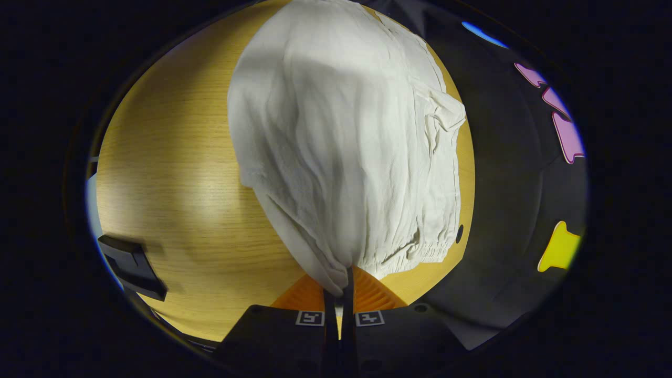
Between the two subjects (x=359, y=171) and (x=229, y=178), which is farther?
(x=359, y=171)

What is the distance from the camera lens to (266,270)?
11.3 cm

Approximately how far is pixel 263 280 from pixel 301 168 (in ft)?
0.352

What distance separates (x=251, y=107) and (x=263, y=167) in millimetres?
53

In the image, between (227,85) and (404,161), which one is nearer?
(227,85)

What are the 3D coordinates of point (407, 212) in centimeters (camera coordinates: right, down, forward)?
(7.8, 2.4, 17.4)

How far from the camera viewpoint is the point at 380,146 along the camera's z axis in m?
0.158

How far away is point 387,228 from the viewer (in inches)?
6.22

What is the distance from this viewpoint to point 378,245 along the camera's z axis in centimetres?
15.4

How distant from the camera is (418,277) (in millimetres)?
250

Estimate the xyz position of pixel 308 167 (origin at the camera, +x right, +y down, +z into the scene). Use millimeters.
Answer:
(-21, -22, 122)

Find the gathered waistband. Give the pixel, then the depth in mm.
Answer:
(420, 252), 186 mm

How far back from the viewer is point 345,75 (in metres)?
0.134

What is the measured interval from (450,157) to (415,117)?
136mm

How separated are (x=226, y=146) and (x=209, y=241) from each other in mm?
78

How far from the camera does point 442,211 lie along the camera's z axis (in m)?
0.235

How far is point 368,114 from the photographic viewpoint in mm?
150

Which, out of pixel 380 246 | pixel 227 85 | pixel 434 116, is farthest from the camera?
pixel 434 116

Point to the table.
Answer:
(173,184)

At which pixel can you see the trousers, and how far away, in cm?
(341, 147), 13.5 cm
